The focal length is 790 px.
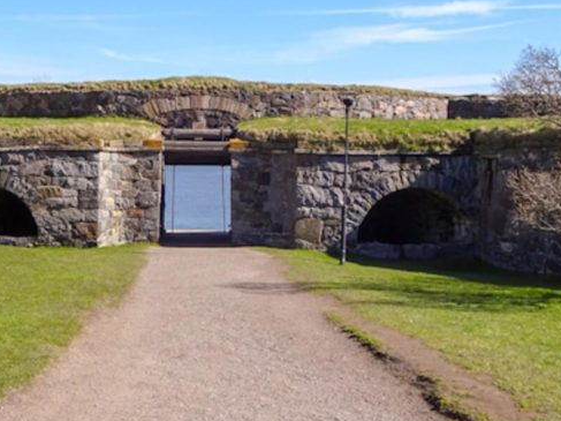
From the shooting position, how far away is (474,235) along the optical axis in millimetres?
20003

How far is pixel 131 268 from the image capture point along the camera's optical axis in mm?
14986

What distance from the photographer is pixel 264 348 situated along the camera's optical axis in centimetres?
914

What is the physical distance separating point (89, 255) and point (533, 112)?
9416 millimetres

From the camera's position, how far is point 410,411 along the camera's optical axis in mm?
6935

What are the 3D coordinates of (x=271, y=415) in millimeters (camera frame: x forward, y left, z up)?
(6685, 85, -1709)

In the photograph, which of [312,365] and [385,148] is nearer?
[312,365]

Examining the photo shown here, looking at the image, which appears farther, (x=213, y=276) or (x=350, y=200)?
(x=350, y=200)

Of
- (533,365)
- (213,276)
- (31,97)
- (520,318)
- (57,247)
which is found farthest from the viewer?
(31,97)

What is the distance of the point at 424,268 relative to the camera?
59.9 feet

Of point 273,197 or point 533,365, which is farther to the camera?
point 273,197

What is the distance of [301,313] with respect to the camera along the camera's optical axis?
11.3 m

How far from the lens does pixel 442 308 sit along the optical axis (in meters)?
12.1

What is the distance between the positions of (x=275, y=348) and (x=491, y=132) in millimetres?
11915

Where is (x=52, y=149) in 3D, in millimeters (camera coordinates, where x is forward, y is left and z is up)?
(18239, 5378, 1439)

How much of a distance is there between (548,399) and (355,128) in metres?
13.2

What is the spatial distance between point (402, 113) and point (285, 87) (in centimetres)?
387

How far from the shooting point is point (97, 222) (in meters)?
18.1

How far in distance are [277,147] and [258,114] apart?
10.2 feet

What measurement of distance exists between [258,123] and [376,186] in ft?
11.5

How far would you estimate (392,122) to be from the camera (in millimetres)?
20871

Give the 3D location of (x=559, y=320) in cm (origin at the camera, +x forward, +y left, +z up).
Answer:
(1150, -383, -151)

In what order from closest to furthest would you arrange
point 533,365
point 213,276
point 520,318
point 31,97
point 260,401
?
point 260,401, point 533,365, point 520,318, point 213,276, point 31,97
